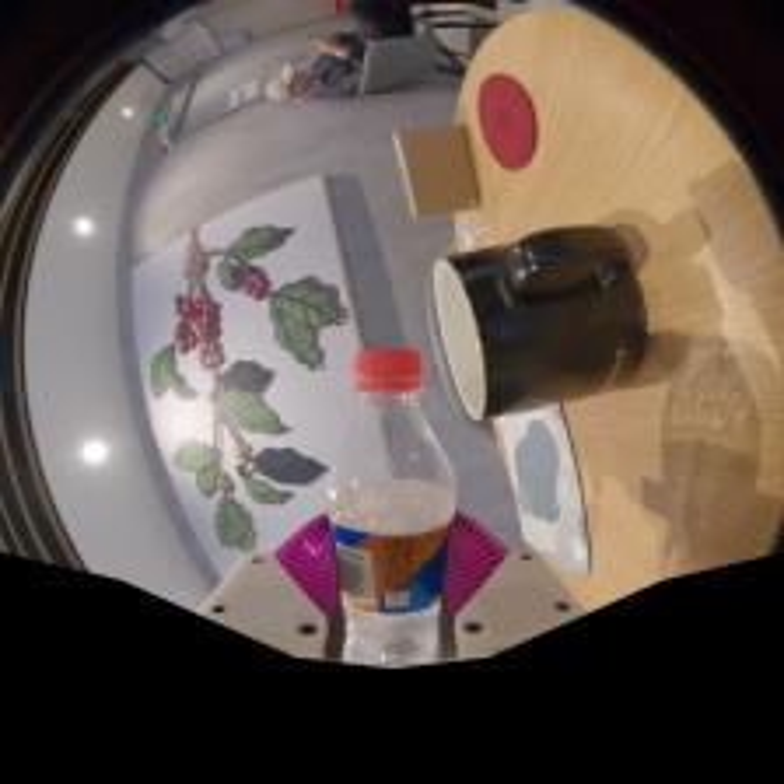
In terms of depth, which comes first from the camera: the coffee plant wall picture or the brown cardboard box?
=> The brown cardboard box is nearer the lens.
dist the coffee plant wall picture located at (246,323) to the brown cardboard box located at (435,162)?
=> About 45.3 inches apart.
